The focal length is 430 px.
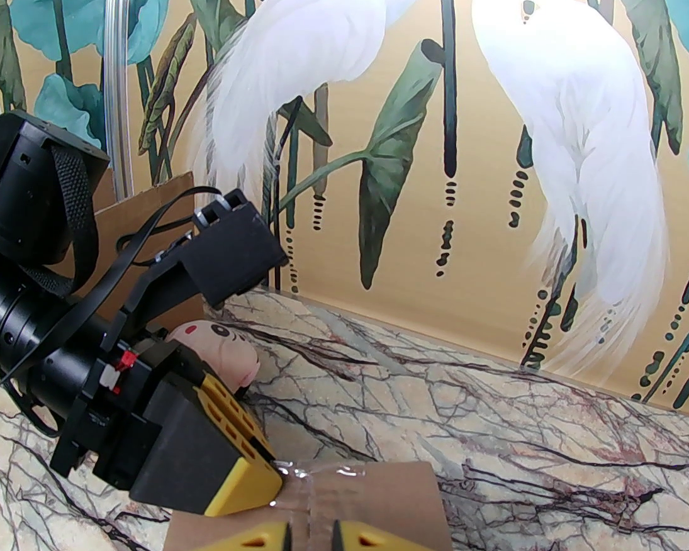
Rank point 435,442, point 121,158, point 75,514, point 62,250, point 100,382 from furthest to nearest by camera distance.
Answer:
point 121,158
point 435,442
point 75,514
point 62,250
point 100,382

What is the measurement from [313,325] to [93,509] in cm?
38.4

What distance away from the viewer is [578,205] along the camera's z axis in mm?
455

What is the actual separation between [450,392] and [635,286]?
289mm

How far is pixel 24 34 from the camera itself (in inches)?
17.36

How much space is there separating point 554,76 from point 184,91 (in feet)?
1.841

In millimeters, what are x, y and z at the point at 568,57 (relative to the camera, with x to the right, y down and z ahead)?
(268, -256, 387)

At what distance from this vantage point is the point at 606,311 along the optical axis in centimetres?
48.4

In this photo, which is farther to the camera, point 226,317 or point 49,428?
point 226,317

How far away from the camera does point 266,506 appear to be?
0.572ft

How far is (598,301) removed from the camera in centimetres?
48.5

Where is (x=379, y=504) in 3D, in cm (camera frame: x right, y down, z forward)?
(1.7, 10.3, 17.1)

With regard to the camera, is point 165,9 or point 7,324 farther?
point 165,9

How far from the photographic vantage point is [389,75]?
19.30 inches

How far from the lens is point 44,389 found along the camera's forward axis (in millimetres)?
151

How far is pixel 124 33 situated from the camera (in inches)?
23.95

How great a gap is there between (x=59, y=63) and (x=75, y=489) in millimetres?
676
